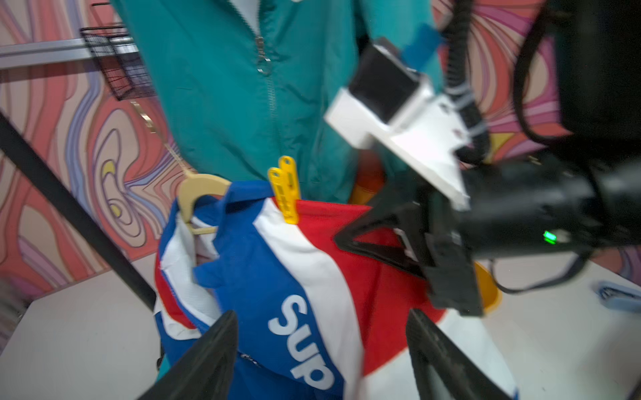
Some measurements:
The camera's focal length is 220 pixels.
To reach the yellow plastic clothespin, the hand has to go left.
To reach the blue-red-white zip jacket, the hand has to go left.
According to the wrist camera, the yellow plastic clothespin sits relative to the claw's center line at 0.3 cm up.
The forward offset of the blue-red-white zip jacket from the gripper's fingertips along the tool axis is 10.1 cm.
